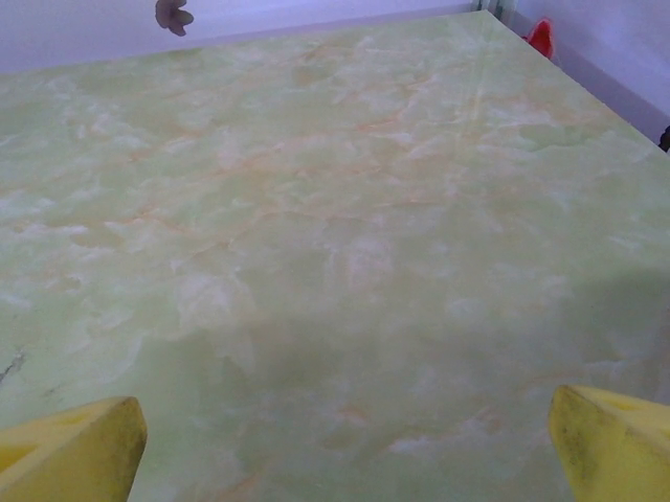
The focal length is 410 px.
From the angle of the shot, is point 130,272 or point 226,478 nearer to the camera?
point 226,478

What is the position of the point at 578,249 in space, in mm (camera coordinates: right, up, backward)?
(120, 1, -202)

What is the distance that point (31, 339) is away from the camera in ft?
0.584

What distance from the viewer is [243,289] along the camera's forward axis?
192mm

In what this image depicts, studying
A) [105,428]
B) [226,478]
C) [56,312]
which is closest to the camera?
[105,428]

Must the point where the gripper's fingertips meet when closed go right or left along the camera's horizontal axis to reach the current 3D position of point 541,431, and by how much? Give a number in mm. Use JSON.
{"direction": "right", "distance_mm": 73}

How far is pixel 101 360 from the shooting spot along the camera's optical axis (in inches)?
6.72

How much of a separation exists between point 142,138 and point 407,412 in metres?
0.244

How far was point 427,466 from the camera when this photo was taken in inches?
5.55

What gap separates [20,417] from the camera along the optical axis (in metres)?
0.156

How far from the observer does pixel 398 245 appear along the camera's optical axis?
0.681 feet

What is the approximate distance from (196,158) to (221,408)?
0.540ft

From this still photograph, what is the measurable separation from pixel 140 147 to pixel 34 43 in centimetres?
20.2

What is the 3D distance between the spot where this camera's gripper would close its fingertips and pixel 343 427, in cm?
6.4

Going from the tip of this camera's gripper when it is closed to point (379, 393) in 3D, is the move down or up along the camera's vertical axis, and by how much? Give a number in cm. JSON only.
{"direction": "down", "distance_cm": 1.9}

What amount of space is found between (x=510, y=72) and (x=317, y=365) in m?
0.285

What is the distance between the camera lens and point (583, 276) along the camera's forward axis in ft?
0.628

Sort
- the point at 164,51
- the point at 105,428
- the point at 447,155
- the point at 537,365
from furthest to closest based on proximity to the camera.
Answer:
1. the point at 164,51
2. the point at 447,155
3. the point at 537,365
4. the point at 105,428

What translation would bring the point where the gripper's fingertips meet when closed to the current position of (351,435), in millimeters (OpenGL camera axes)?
(3, -31, -56)

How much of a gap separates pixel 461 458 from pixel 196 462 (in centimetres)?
9.4

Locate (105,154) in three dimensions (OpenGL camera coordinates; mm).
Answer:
(-153, 64, -265)

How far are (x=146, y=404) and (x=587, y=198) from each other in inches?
9.55

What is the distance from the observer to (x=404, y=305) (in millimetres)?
184

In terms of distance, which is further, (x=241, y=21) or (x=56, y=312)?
(x=241, y=21)

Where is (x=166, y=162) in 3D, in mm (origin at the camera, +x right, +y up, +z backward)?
(-109, 57, -258)

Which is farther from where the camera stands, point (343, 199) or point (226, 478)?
point (343, 199)

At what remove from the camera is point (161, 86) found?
1.057 feet
